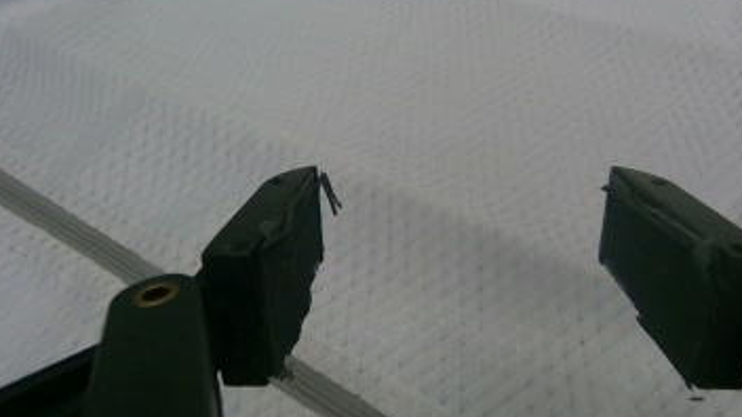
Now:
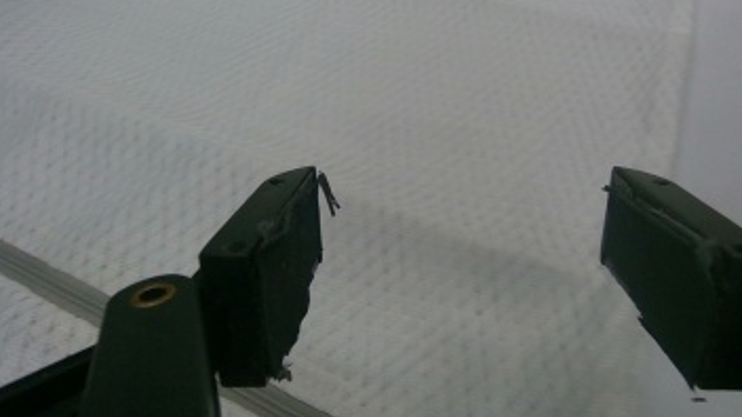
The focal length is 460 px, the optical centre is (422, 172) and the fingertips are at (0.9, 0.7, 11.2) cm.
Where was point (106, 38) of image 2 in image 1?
[197, 41]
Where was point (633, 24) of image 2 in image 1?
[734, 47]
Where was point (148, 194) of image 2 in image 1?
[238, 194]
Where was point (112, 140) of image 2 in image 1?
[204, 137]
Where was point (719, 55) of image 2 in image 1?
out of view
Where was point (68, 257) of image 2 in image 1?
[160, 252]
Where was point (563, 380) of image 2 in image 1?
out of view
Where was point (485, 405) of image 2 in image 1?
out of view
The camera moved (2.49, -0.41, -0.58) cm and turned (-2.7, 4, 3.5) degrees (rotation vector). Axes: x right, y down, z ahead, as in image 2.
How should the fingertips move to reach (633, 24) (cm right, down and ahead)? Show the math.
In image 1: (734, 47)
Lens distortion: small
Corrected for the turn = (734, 47) rotated by (2.7, -4, -3.5) degrees = (685, 12)
Parallax in x = 685 − 633 = 52 px
Pixels from centre = 685 − 422 = 263 px
Depth = (focal length × move right − pixels from centre × move ahead) ÷ parallax = (460 × 2.49 − 263 × (-0.58)) ÷ 52 = (1145.4 − (-152.54)) ÷ 52 = 1297.94 ÷ 52 = 25.0 cm
Right of the camera = (x − centre x) × depth ÷ focal length = (633 − 422) × 25.0 ÷ 460 = 11.5 cm
Down from the camera = (y − centre y) × depth ÷ focal length = (24 − 172) × 25.0 ÷ 460 = -8.0 cm
Offset = (right, down, depth) − fingertips = (11.5, -8.0, 25.0) − (0.9, 0.7, 11.2) = (10.6, -8.7, 13.8) cm
Between the fingers? no
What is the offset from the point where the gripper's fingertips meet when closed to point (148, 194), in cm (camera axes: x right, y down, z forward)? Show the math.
In image 1: (238, 194)
Lens distortion: small
Corrected for the turn = (238, 194) rotated by (2.7, -4, -3.5) degrees = (201, 185)
Parallax in x = 201 − 148 = 53 px
Pixels from centre = 201 − 422 = -221 px
Depth = (focal length × move right − pixels from centre × move ahead) ÷ parallax = (460 × 2.49 − (-221) × (-0.58)) ÷ 53 = (1145.4 − 128.18) ÷ 53 = 1017.22 ÷ 53 = 19.2 cm
Right of the camera ≈ -11.6 cm
Down from the camera ≈ 1.0 cm
Offset = (right, down, depth) − fingertips = (-11.6, 1.0, 19.2) − (0.9, 0.7, 11.2) = (-12.5, 0.3, 8.0) cm
Between the fingers? no
